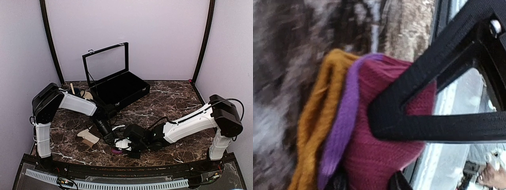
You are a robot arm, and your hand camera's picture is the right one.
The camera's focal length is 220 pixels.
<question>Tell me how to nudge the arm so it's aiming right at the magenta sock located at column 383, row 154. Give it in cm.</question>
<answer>right: 0.6 cm; up: 1.8 cm</answer>
